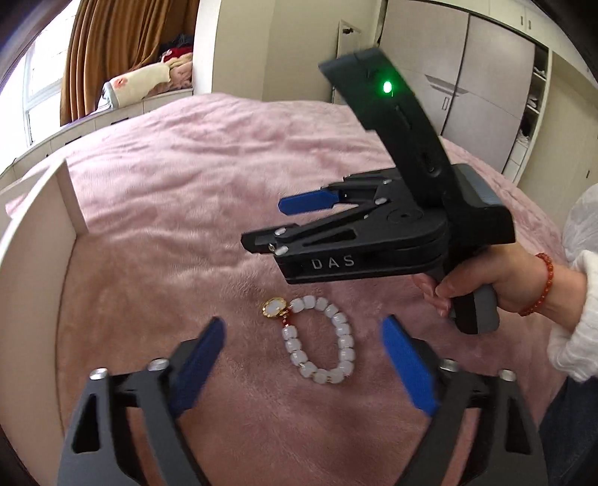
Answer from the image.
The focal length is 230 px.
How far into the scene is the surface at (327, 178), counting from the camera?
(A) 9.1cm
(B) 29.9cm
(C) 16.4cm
(B) 29.9cm
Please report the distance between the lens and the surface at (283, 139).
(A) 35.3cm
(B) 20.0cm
(A) 35.3cm
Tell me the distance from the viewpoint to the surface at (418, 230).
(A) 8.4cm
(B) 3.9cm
(A) 8.4cm
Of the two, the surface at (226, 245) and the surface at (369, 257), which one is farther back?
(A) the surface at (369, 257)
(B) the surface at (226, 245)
(B) the surface at (226, 245)
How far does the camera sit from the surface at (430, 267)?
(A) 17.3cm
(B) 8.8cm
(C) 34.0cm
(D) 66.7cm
(B) 8.8cm
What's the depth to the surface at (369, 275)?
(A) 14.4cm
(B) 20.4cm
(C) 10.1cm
(C) 10.1cm
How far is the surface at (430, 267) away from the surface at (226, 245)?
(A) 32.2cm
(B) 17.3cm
(B) 17.3cm
